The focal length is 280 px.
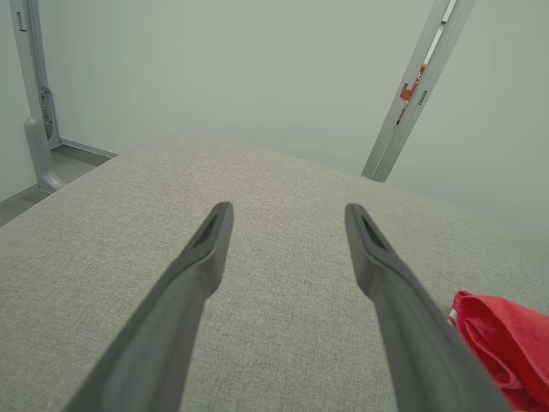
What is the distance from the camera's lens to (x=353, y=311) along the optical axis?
239 millimetres

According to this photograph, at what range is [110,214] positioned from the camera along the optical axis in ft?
0.923

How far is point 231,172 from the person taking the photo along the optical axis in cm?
38.8

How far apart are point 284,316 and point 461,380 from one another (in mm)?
183

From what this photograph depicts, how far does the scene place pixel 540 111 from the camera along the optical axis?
2.040 ft

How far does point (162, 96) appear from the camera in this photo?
78.6 centimetres

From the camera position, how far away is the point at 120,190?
0.317 m

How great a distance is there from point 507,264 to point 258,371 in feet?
1.120

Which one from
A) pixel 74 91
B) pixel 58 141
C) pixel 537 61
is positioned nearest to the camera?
pixel 537 61

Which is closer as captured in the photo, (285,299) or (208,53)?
(285,299)

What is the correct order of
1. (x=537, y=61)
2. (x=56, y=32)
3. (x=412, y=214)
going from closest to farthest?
(x=412, y=214), (x=537, y=61), (x=56, y=32)

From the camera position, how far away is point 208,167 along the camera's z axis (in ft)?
1.266

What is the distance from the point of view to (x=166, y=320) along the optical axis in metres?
0.064

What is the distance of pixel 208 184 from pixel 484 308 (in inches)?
11.77

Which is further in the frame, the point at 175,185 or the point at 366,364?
the point at 175,185

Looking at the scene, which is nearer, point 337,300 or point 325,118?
point 337,300

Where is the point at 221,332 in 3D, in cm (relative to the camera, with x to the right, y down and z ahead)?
(-3.9, 9.2, 20.6)

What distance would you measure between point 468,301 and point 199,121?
0.764 m

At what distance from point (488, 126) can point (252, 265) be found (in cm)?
72.6

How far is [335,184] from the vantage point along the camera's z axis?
1.374 feet

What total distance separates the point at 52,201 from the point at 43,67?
2.575 feet

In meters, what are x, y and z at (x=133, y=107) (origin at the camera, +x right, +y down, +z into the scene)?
(-0.418, -0.292, 0.819)

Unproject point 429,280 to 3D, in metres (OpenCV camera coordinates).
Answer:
(0.159, 0.076, 0.286)
